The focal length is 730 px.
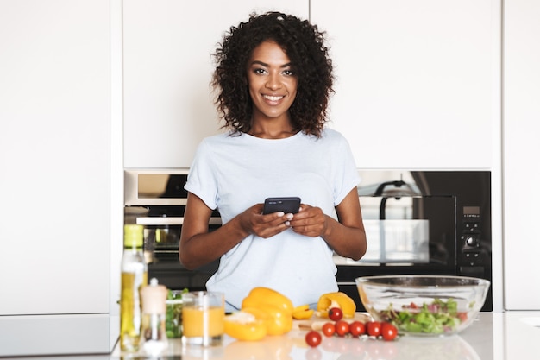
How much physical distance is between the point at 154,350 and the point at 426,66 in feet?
6.34

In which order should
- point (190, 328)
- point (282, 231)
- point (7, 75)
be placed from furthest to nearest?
point (7, 75) > point (282, 231) > point (190, 328)

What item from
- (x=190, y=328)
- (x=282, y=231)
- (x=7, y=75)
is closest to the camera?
(x=190, y=328)

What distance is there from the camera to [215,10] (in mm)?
2768

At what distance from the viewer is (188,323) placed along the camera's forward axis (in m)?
1.32

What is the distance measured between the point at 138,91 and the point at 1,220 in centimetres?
68

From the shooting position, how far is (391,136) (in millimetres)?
2838

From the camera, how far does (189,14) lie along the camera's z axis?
9.05 feet

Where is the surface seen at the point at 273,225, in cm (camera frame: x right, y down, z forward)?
(1, 11, 174)

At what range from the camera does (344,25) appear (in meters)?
2.82

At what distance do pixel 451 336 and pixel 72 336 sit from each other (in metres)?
0.75

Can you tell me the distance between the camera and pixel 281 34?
1999 millimetres

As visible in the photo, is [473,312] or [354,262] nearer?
[473,312]

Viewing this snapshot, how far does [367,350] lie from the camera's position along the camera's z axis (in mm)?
1331

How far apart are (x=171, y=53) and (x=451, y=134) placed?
3.69 feet

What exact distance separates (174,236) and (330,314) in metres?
1.34

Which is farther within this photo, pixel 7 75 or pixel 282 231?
pixel 7 75

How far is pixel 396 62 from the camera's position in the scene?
2844mm

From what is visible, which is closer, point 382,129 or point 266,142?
point 266,142

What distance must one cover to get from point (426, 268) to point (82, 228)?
1.32m

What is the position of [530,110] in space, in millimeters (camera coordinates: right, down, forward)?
(1017, -270, 2867)

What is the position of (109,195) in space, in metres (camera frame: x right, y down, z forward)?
(-0.59, 0.06, 2.70)

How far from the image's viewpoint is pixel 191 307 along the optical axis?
1.32 m
